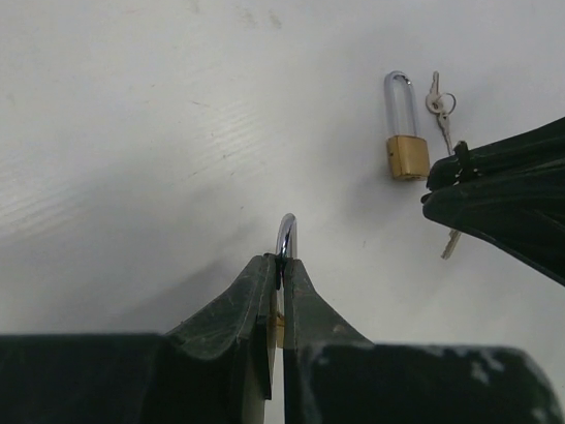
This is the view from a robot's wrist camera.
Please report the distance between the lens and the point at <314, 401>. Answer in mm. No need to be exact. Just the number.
31

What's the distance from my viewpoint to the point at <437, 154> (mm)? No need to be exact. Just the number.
283

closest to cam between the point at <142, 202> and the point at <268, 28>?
point at <142, 202>

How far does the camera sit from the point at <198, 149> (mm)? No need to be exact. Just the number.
186

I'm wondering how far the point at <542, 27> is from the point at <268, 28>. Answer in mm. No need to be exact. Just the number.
346

